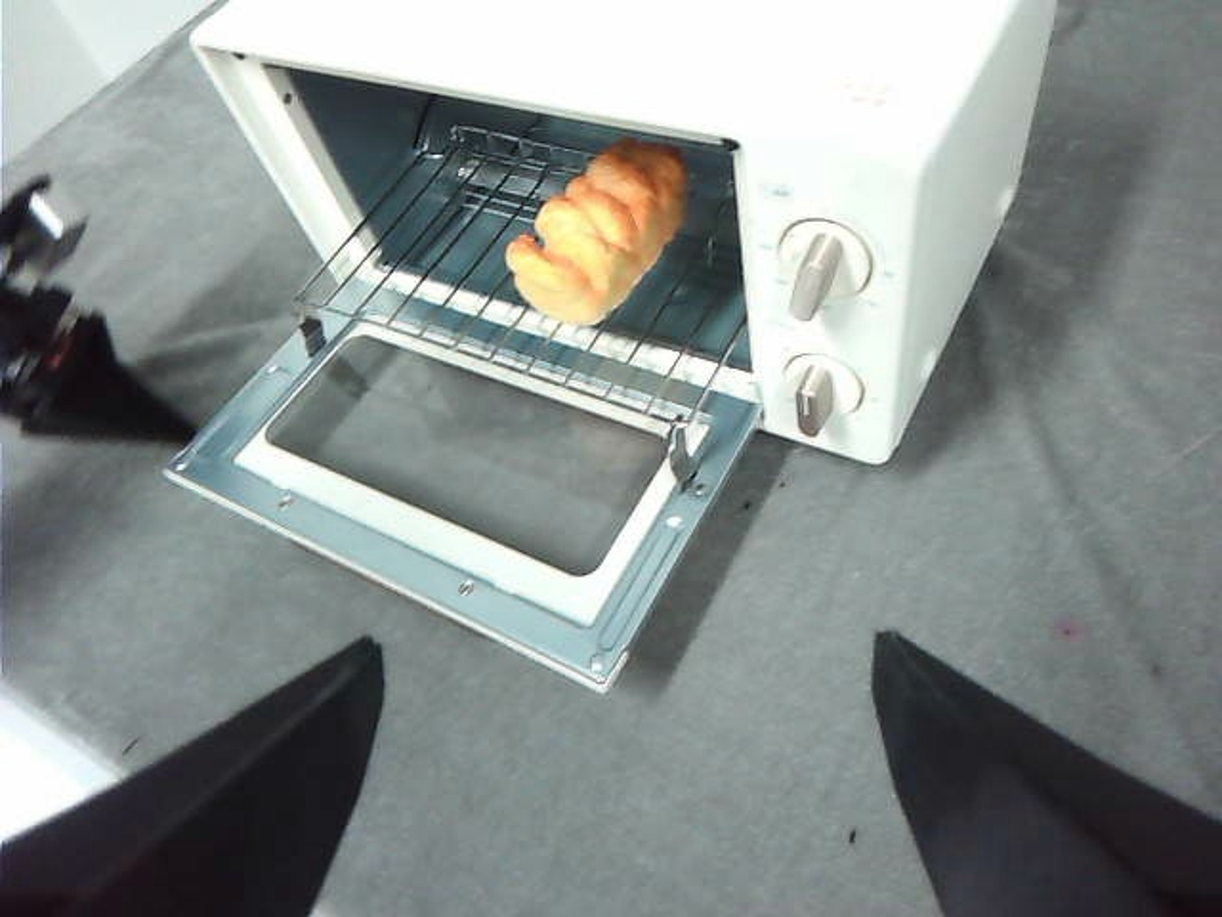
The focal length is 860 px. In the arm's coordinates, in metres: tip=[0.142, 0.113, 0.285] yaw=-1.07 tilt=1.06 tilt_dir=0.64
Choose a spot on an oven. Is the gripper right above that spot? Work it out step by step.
Oven: pixel (516, 467)
Spot straight below the gripper: below the picture
Error right in the picture ≈ -0.128 m
Error up in the picture ≈ 0.250 m
Picture right, in the arm's axes = (cos(yaw), sin(yaw)) = (cos(-1.07), sin(-1.07)) = (0.480, -0.877)
Picture up, in the arm's axes = (-sin(yaw), cos(yaw)) = (0.877, 0.480)
Move = error right × picture right + error up × picture up = -0.128 × (0.480, -0.877) + 0.250 × (0.877, 0.480) = (0.158, 0.232) m
Target = tip + move = (0.142, 0.113) + (0.158, 0.232) = (0.300, 0.345) m
Length of the move = √(0.158² + 0.232²) = 0.281 m
Lined up (within 0.02 m)? 0.281 ≥ 0.02, so no
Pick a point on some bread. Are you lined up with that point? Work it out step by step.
Bread: pixel (604, 230)
Spot straight below the gripper: below the picture
Error right in the picture ≈ -0.046 m
Error up in the picture ≈ 0.289 m
Picture right, in the arm's axes = (cos(yaw), sin(yaw)) = (cos(-1.07), sin(-1.07)) = (0.480, -0.877)
Picture up, in the arm's axes = (-sin(yaw), cos(yaw)) = (0.877, 0.480)
Move = error right × picture right + error up × picture up = -0.046 × (0.480, -0.877) + 0.289 × (0.877, 0.480) = (0.231, 0.179) m
Target = tip + move = (0.142, 0.113) + (0.231, 0.179) = (0.373, 0.292) m
Length of the move = √(0.231² + 0.179²) = 0.292 m
Lined up (within 0.02 m)? 0.292 ≥ 0.02, so no
